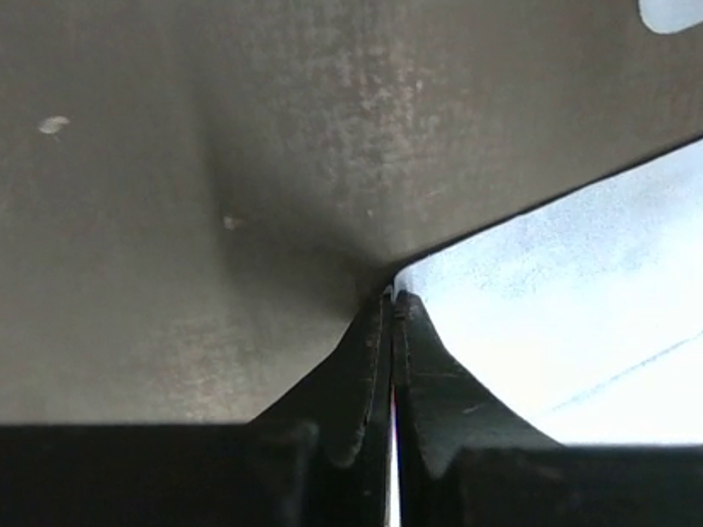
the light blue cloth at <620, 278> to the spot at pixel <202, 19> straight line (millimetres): 126
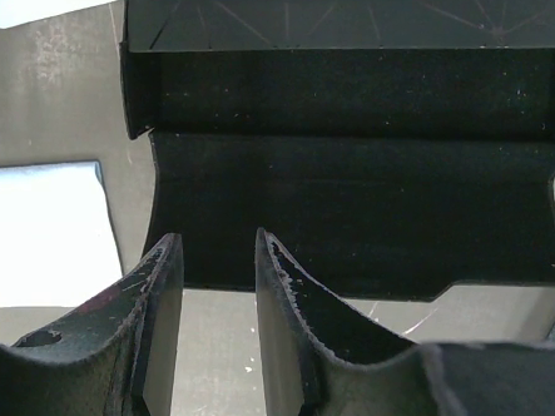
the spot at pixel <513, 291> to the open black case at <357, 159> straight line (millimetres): 90
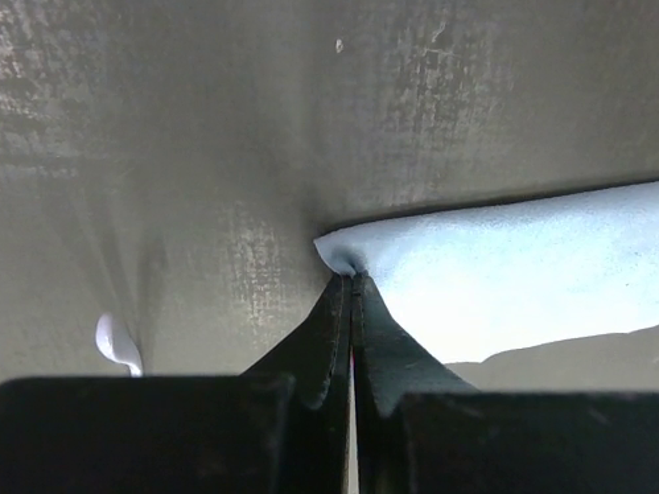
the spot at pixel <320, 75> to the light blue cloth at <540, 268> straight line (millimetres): 93
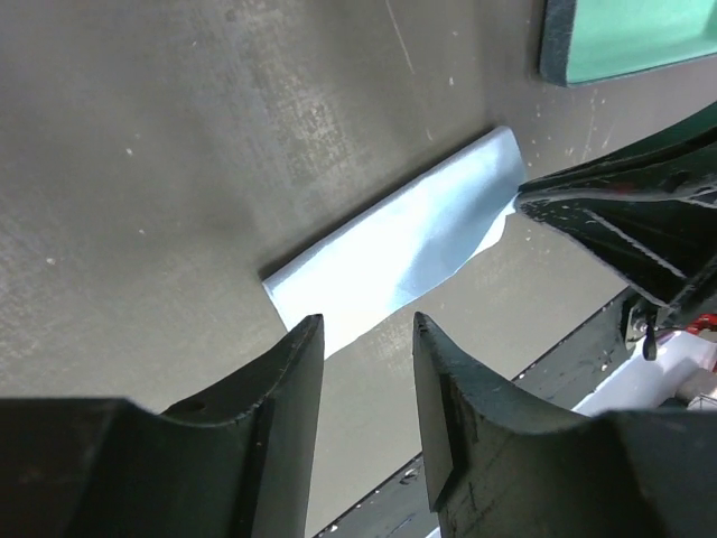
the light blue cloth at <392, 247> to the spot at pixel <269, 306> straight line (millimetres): 66
